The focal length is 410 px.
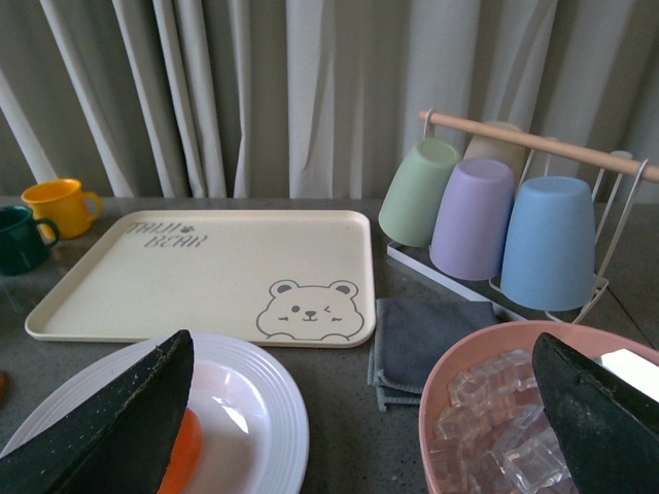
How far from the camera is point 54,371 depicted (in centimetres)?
39.4

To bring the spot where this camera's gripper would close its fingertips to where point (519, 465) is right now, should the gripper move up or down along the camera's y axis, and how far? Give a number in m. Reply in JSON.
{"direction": "down", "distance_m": 0.108}

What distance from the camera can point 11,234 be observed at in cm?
50.8

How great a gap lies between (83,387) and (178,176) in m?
0.427

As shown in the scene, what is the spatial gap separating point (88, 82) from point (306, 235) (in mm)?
393

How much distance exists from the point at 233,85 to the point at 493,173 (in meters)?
0.411

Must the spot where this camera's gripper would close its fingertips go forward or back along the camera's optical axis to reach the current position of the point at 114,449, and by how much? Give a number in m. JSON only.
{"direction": "back", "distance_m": 0.031}

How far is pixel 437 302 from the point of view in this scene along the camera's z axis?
438 mm

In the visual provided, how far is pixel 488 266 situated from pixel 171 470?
0.321m

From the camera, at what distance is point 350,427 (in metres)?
0.338

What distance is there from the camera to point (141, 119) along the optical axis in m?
0.655

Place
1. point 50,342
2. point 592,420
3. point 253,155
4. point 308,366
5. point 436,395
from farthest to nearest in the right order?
point 253,155, point 50,342, point 308,366, point 436,395, point 592,420

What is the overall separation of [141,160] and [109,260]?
225 millimetres

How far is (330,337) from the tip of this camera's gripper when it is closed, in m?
0.328

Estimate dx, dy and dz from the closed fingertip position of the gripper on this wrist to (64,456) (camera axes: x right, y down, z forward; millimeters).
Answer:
(-48, 8, -39)

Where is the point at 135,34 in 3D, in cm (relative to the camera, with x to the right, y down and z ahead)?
(-26.4, -29.6, 55.2)

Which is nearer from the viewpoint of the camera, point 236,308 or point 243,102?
point 236,308

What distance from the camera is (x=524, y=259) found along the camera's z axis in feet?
1.188

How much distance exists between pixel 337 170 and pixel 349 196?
5.6cm

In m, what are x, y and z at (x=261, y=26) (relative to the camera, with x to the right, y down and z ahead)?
(-0.094, -0.307, 0.554)

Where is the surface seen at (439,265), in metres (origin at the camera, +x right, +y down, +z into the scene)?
(0.114, 0.014, 0.428)

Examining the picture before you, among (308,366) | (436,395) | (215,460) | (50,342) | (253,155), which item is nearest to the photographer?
(436,395)

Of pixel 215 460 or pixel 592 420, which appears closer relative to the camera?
pixel 592 420

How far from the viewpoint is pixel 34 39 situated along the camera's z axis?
599 millimetres

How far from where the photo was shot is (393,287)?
487mm

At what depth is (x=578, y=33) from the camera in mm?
526

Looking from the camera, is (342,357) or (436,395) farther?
(342,357)
